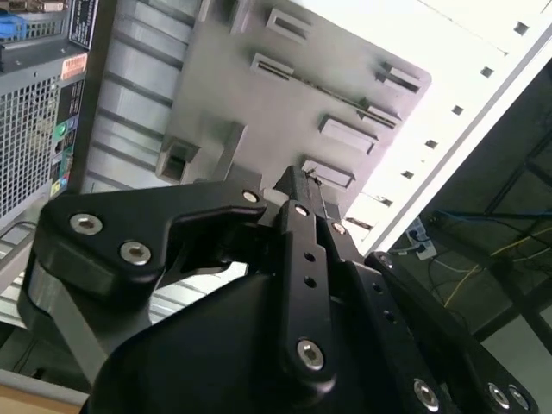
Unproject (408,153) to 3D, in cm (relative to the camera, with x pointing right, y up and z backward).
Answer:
(14.0, 5.4, -35.8)

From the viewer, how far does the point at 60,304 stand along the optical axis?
70 millimetres

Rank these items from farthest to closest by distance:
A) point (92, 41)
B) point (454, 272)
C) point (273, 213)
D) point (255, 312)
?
point (454, 272)
point (92, 41)
point (273, 213)
point (255, 312)

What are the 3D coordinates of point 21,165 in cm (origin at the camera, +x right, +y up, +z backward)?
(-20.5, 3.2, -27.2)

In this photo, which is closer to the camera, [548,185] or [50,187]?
[50,187]

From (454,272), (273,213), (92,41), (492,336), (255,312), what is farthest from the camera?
(492,336)

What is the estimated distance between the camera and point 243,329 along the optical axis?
0.071 meters

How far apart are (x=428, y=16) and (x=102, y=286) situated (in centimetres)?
33.0

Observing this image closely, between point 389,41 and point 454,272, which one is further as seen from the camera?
point 454,272

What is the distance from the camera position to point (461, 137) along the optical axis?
345mm

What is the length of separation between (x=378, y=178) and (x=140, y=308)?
337 millimetres

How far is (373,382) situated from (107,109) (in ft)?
1.179

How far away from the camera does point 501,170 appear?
1202 mm

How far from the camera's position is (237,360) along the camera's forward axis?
64mm

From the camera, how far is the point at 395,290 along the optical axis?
0.108m

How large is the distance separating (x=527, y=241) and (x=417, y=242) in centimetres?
43.2

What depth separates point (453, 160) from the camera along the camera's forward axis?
35.8 centimetres

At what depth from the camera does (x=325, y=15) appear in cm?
29.1

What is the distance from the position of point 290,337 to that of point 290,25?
10.76 inches

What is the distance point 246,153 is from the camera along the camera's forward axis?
35.5 centimetres

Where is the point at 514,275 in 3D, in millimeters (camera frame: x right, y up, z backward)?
(1026, -302, -1445)

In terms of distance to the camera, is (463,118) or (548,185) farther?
(548,185)

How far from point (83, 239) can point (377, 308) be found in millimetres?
69
